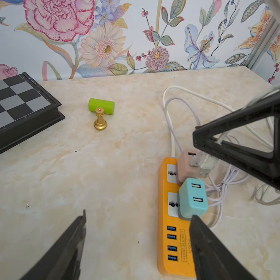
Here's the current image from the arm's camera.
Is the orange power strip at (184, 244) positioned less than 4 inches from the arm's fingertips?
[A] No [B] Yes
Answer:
A
